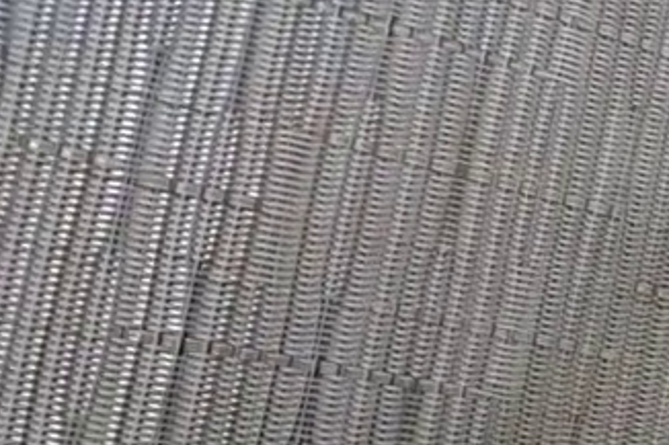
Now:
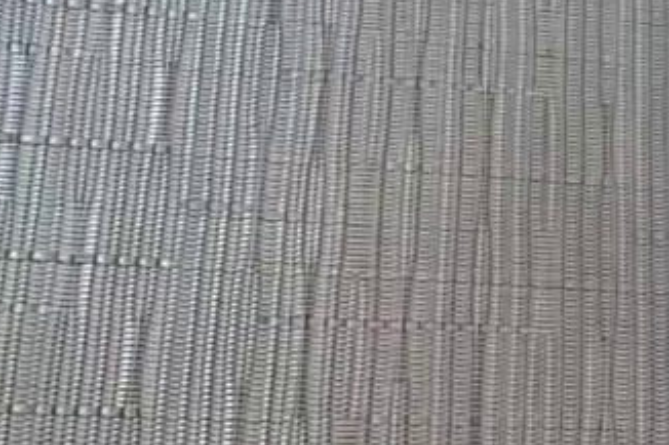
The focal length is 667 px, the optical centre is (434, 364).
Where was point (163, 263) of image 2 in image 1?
out of view
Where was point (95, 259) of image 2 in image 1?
out of view
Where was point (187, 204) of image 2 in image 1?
out of view
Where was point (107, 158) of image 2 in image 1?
out of view
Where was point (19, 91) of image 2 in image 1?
out of view
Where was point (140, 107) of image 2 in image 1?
out of view
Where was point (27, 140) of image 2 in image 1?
out of view
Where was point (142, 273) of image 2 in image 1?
out of view
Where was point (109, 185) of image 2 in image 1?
out of view
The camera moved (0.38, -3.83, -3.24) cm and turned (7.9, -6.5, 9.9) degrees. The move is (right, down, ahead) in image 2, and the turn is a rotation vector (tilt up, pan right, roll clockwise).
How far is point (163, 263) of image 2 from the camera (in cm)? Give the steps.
In image 1: out of view, so can't triangulate
Estimated depth ≈ 18.1 cm
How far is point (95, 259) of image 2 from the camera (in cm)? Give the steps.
In image 1: out of view, so can't triangulate
Estimated depth ≈ 17.9 cm
